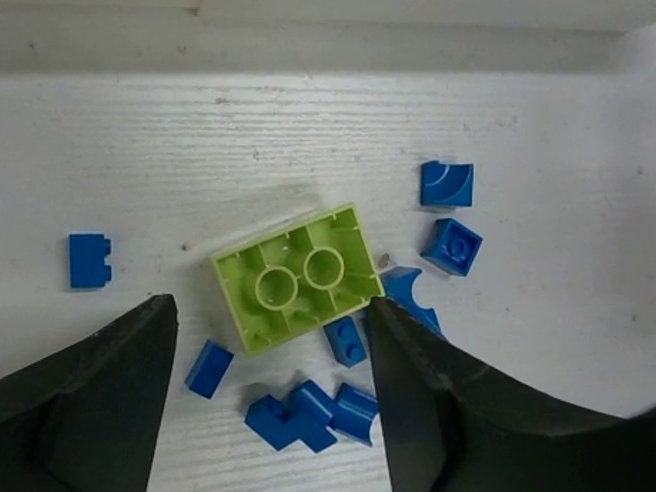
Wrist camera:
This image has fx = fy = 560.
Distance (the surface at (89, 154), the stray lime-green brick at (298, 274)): 7.2 cm
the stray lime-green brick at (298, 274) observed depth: 16.8 cm
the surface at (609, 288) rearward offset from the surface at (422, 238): 3.4 cm
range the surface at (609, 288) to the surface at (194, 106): 18.5 cm
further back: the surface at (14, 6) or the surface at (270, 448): the surface at (270, 448)
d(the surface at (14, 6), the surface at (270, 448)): 15.7 cm
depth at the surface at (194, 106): 17.4 cm
